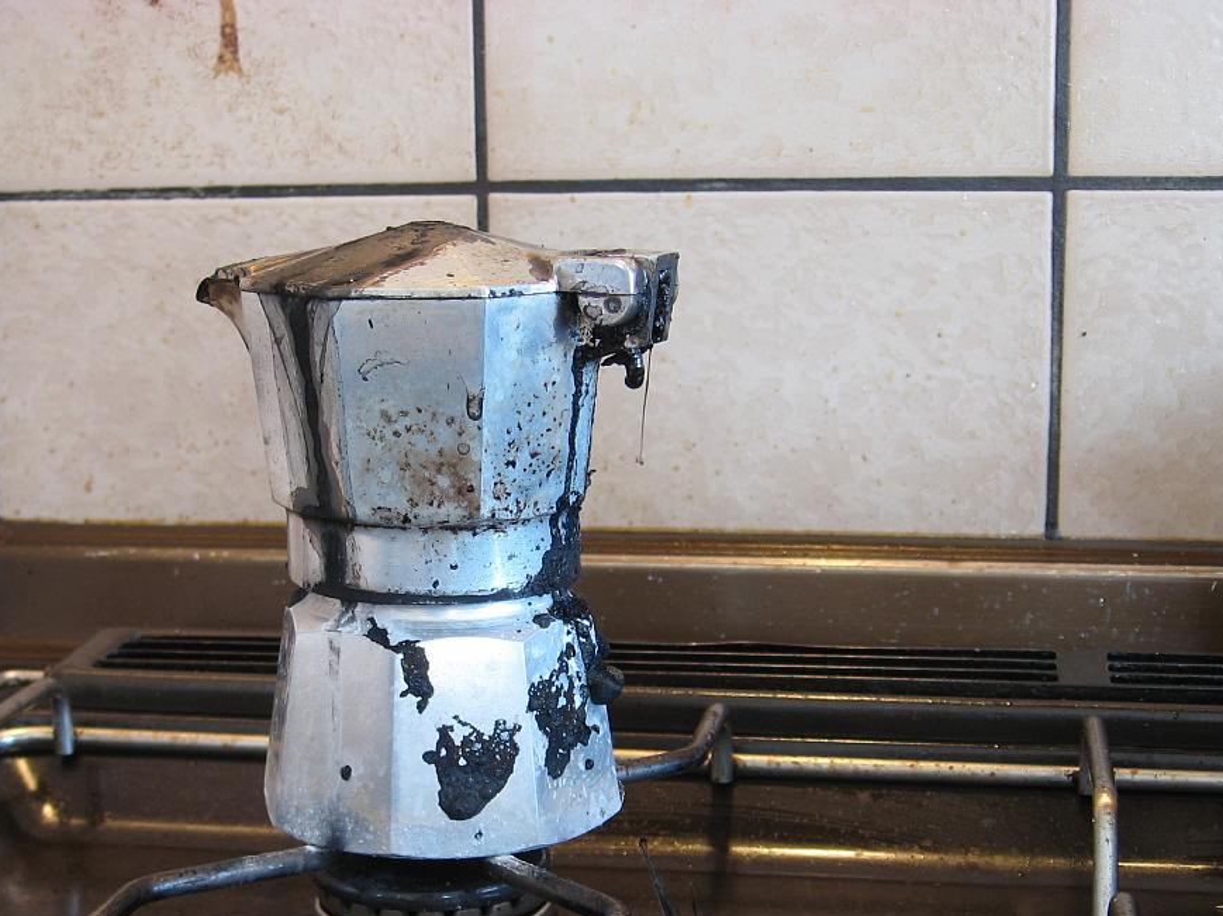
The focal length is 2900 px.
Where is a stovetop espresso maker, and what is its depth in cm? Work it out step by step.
Location: (442, 529)
Opposite edges: (436, 223), (436, 854)
Apparent span = 854 − 223 = 631 px
Real span ≈ 14.7 cm
Depth = focal length × real span ÷ apparent span = 2900 × 14.7 ÷ 631 = 67.6 cm
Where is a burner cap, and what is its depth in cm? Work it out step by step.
Location: (420, 894)
Opposite edges: (315, 885), (539, 899)
Apparent span = √((539 − 315)² + (899 − 885)²) = 224 px
Real span ≈ 5.4 cm
Depth = focal length × real span ÷ apparent span = 2900 × 5.4 ÷ 224 = 69.9 cm
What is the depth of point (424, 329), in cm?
64.4
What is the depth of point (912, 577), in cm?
88.5
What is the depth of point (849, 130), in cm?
87.1
